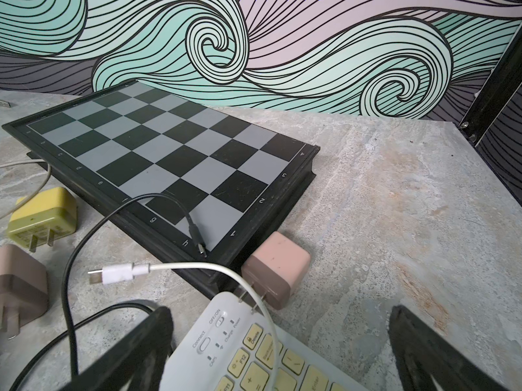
need to line up on the chessboard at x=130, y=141, how much each way Left: 17.3 centimetres, then up: 2.4 centimetres.
Which direction and how far sideways to align the fingertips with the yellow wireless keyboard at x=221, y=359? Left: 3.9 centimetres.
Please tell me how far I should go up or down in the tool frame to center on the yellow wireless keyboard. Down: 7.6 centimetres.
